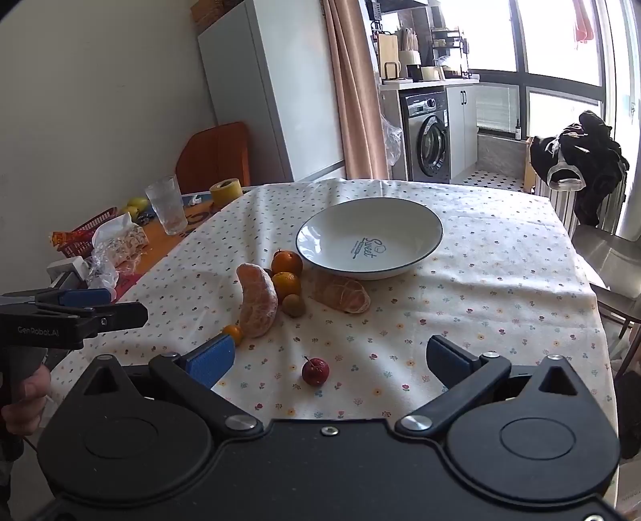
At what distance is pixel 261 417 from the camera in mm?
244

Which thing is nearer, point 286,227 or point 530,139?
point 286,227

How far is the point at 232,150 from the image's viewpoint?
3.929 ft

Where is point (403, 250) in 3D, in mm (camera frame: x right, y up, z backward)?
(103, 20, -411)

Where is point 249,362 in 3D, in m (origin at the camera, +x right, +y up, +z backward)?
(-0.086, -0.105, -0.302)

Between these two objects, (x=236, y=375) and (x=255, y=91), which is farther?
(x=255, y=91)

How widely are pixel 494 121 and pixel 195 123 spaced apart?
2.526 meters

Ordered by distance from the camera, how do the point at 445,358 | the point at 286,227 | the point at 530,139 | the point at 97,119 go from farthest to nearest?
the point at 530,139
the point at 97,119
the point at 286,227
the point at 445,358

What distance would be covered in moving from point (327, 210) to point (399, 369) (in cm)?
29.6

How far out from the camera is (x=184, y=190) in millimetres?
1324

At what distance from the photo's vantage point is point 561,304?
0.270m

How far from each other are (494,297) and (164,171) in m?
1.485

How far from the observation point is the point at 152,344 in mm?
335

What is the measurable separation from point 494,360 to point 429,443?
0.046 meters

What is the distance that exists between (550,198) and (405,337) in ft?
3.887

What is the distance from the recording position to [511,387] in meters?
0.074

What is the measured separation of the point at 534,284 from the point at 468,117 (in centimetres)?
244.8

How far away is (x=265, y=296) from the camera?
1.107 feet

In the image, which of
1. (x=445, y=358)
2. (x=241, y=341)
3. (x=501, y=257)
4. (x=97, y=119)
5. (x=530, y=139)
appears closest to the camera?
(x=445, y=358)

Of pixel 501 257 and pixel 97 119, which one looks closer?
pixel 501 257

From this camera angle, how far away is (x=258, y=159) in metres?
1.263

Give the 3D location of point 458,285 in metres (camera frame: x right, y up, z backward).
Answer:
(0.156, -0.025, -0.339)

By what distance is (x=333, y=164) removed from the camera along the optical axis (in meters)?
1.343
